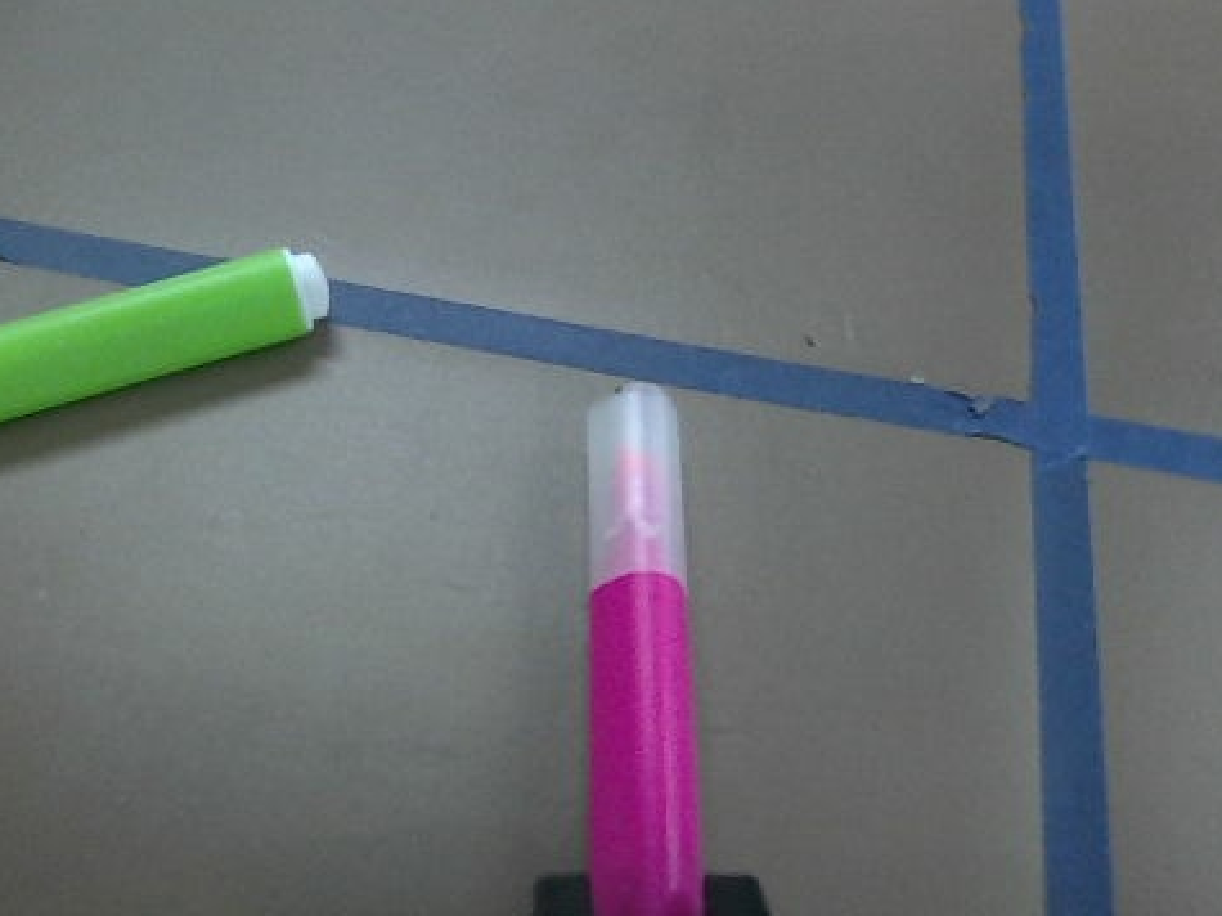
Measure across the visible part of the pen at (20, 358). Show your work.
True size ≈ 1.5 cm
Opposite edges: (10, 323), (35, 410)
Size in the image = √((35 − 10)² + (410 − 323)²) = 91 px
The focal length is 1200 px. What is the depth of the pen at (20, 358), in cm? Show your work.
Depth = focal length × true size / size in the image = 1200 × 1.5 / 91 = 19.8 cm
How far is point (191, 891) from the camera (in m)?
0.170
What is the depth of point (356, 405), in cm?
21.4
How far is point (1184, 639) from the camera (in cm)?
19.7
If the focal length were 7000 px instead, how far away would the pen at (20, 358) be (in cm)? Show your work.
Depth = focal length × true size / size in the image = 7000 × 1.5 / 91 = 115.4 cm
